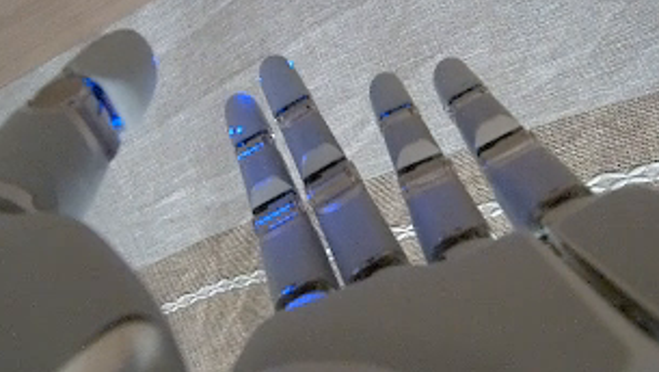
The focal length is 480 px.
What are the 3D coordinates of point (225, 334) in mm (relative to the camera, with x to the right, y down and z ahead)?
(-119, 154, 566)

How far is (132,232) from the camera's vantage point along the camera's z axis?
1.866 ft

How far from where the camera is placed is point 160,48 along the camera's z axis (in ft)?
1.59

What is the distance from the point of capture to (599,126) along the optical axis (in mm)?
362

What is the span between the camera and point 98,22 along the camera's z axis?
46.8 cm

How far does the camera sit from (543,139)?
0.38 metres

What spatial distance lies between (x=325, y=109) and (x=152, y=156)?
216mm

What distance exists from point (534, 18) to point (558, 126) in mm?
78

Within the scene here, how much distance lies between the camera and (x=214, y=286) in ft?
1.81

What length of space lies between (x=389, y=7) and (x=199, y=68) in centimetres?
20.0

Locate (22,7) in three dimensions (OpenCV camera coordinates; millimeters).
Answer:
(-230, -124, 349)

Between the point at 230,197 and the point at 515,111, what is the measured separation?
0.29 meters

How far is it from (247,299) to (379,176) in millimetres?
206

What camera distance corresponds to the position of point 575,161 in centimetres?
37.6

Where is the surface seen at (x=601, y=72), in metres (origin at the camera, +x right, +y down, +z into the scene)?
(0.199, -0.077, 0.350)

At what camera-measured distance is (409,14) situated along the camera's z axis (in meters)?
0.39

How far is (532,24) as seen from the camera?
35.7cm
